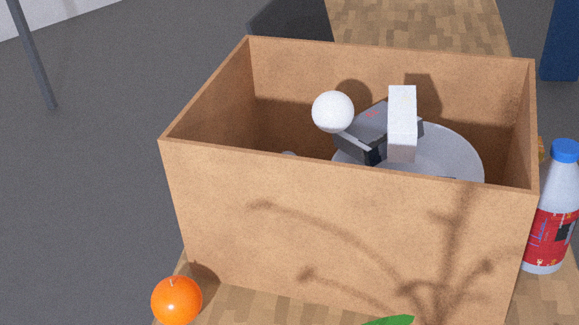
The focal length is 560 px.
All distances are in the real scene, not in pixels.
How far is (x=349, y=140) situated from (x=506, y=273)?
0.234 m

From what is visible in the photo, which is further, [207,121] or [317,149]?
[317,149]

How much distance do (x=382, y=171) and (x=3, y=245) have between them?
1657 millimetres

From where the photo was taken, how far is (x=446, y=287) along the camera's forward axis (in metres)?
0.598

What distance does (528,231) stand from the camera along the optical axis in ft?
1.699

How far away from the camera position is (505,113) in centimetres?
73.2

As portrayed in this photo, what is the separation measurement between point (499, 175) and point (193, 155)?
17.60 inches

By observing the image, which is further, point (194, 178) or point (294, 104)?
point (294, 104)

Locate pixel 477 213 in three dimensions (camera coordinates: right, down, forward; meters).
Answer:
(0.176, 0.048, 0.524)

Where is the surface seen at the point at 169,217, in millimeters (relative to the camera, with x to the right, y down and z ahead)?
(-400, 185, 1869)

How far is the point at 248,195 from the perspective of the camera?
1.988 ft

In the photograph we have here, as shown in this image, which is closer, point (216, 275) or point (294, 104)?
point (216, 275)

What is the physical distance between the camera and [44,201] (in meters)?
1.976

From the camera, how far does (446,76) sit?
726 mm

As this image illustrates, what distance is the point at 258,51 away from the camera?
2.595 feet

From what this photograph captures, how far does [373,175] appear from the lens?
1.754ft

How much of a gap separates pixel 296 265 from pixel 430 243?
0.166 m
